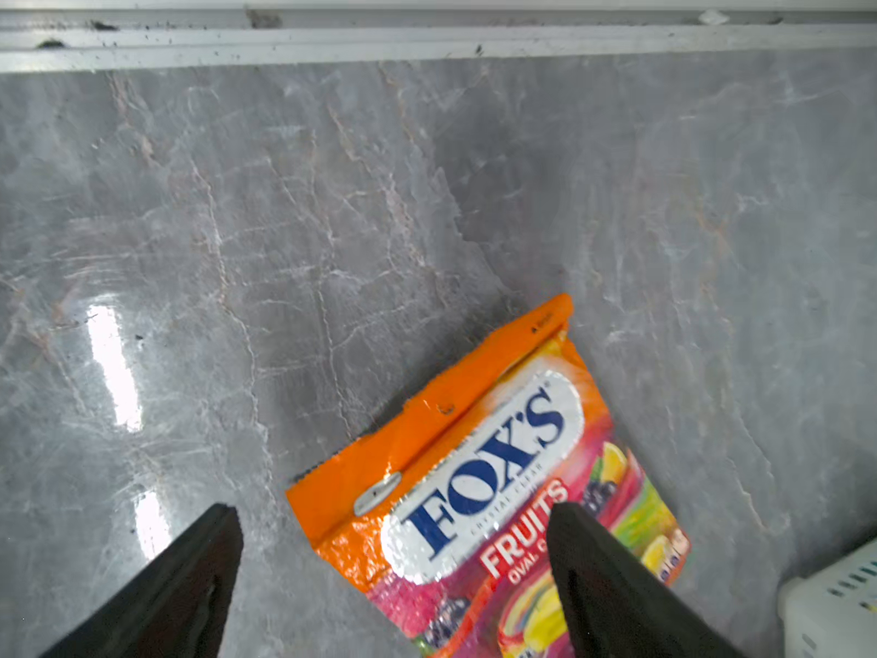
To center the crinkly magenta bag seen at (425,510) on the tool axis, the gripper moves 0.014 m to the right and 0.040 m down.
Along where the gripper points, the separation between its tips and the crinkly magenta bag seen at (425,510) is 0.035 m.
